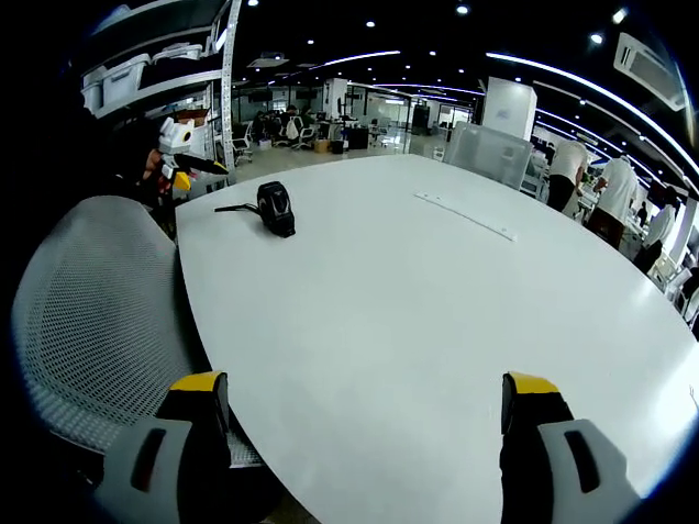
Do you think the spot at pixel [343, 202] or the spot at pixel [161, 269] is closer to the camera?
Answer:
the spot at pixel [161, 269]
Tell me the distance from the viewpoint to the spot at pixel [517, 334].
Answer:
approximately 24.4 cm
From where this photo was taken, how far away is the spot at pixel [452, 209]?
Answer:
approximately 56.1 cm
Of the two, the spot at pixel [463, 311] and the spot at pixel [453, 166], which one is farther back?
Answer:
the spot at pixel [453, 166]
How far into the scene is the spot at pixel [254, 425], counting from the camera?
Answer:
approximately 16.0 cm
